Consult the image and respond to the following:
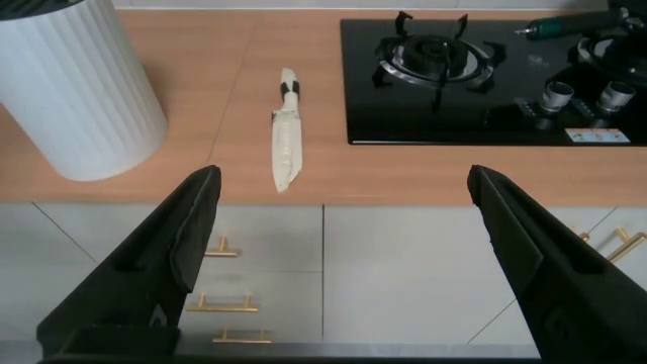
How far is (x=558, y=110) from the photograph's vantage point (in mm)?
540

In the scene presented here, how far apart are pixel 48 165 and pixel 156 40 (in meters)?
0.370

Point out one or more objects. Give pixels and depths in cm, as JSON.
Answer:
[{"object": "knife", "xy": [287, 131], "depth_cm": 48.2}, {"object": "holder", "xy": [76, 91], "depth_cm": 35.8}]

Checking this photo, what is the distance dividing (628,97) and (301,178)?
1.800 feet

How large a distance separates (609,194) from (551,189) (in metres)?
0.075

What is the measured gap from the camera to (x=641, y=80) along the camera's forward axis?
0.550m

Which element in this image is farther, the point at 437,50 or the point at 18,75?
the point at 437,50

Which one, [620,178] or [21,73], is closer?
[21,73]

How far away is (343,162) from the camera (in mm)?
466

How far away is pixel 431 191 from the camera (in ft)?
1.422

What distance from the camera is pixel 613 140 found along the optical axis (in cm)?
49.6

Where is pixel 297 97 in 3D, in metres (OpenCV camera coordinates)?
(-0.039, -0.136, 0.537)

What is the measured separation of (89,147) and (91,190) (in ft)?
0.200

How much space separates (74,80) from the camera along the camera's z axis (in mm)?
350

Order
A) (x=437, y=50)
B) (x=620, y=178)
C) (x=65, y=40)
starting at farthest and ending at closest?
(x=437, y=50) → (x=620, y=178) → (x=65, y=40)

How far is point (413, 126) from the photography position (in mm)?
512

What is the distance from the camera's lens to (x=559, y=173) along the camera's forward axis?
1.501 feet

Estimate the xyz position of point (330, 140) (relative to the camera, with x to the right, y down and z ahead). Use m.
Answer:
(0.013, -0.062, 0.493)
